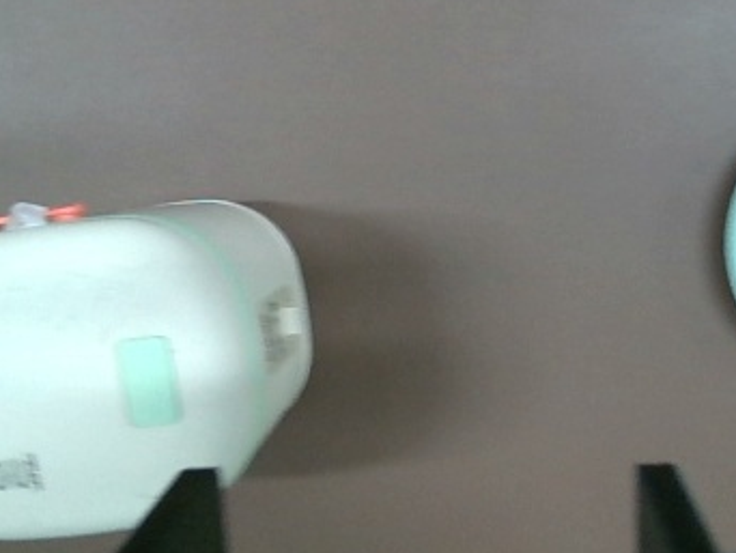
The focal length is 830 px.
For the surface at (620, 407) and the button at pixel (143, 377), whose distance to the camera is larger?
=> The surface at (620, 407)
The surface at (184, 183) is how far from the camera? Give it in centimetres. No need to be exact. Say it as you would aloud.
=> Sixty-one centimetres
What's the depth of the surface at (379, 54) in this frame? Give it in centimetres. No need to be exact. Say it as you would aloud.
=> Fifty-six centimetres
